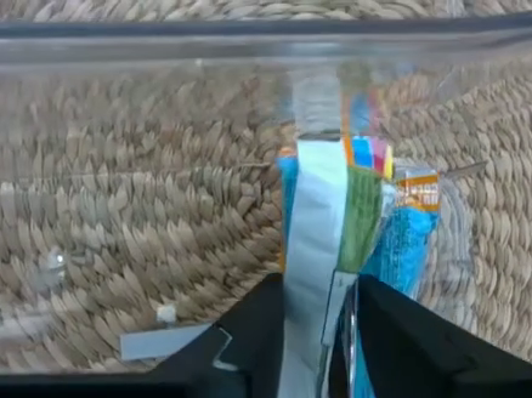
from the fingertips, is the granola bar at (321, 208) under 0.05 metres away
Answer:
yep
